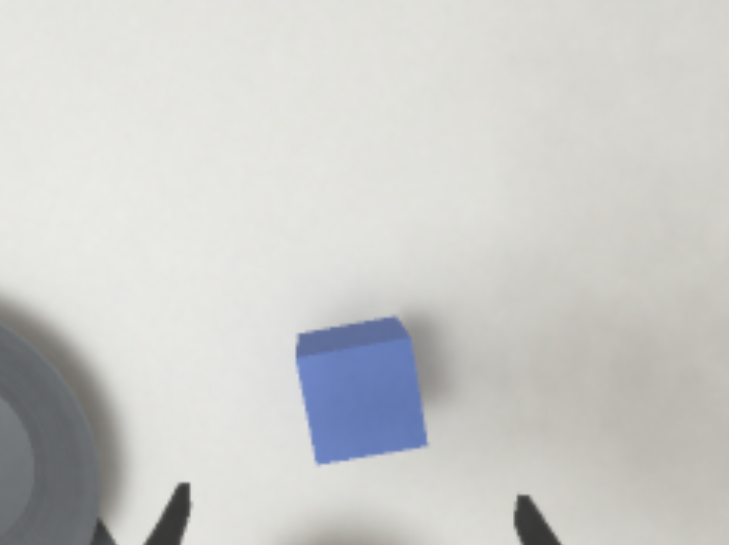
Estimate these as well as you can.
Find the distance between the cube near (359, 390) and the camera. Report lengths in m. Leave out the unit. 0.264
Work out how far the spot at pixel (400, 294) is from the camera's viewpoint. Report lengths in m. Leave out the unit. 0.309
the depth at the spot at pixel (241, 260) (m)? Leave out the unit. 0.301
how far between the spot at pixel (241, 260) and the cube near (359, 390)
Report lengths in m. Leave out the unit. 0.086
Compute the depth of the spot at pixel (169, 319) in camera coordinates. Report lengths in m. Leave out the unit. 0.301
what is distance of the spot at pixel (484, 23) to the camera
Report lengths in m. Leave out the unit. 0.299
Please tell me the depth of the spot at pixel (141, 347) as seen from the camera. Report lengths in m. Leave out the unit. 0.301
